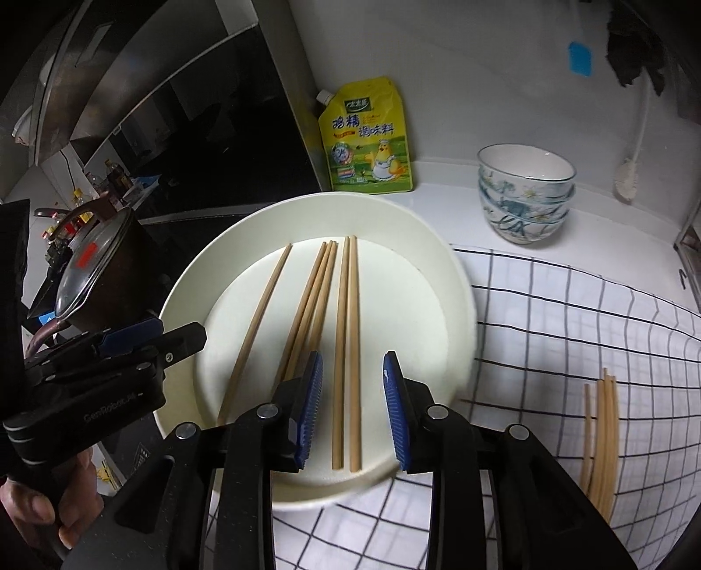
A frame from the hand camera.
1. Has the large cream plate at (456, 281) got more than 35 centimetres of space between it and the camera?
No
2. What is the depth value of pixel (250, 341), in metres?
Looks like 0.26 metres.
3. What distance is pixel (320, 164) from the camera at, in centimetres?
About 36 centimetres.
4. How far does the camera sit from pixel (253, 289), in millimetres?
Looks like 297 millimetres.
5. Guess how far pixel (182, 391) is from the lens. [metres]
That's 0.22 metres.
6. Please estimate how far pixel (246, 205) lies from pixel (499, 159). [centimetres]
Roughly 41 centimetres.
